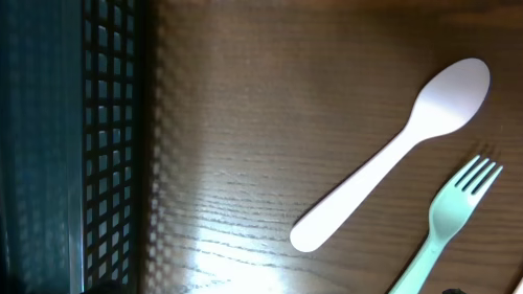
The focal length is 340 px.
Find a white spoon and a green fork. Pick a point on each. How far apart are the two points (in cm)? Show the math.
White spoon: at (452, 95), depth ≈ 20.2 cm
Green fork: at (461, 194), depth ≈ 21.5 cm
Offset in the image plane ≈ 6.0 cm
Depth offset = 21.5 - 20.2 = 1.3 cm
Total distance = √(offset in the image plane² + depth offset²) = √(6.0² + 1.3²) = 6.1 cm
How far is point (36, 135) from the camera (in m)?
0.225
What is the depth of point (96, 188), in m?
0.172
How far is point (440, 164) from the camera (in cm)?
21.5
